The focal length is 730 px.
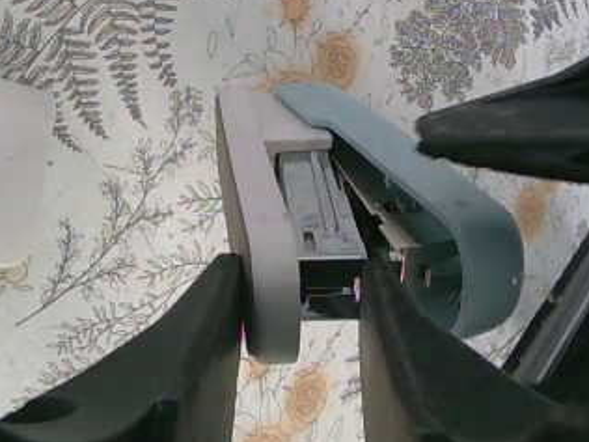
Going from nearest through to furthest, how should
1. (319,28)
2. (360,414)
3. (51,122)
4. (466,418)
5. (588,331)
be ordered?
(466,418), (51,122), (319,28), (360,414), (588,331)

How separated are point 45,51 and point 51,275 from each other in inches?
3.37

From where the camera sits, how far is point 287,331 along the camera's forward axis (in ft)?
0.44

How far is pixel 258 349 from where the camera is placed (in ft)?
0.44

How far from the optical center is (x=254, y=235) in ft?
0.44

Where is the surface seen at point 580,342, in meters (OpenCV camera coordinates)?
(0.211, 0.089, 0.532)

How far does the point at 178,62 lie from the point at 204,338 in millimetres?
231

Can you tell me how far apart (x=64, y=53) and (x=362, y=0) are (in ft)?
0.56

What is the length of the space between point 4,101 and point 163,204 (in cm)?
9.1

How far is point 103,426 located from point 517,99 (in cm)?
9.2

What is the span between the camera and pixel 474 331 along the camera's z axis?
143 millimetres

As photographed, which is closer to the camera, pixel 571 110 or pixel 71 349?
pixel 571 110

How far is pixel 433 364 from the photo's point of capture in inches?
3.56

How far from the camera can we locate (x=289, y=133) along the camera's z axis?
173 mm

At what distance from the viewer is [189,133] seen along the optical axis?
12.53 inches

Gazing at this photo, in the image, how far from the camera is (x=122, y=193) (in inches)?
11.79

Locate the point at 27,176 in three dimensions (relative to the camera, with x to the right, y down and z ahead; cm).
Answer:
(-8.7, -1.5, 23.8)

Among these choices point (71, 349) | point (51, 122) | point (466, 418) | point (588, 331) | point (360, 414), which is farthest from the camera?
point (588, 331)

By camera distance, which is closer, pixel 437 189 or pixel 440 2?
pixel 437 189

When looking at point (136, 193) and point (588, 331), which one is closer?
point (136, 193)

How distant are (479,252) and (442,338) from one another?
0.04 meters

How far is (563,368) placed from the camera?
52.1 centimetres

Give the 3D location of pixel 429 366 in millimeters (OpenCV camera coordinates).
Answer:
(17, 18, 90)
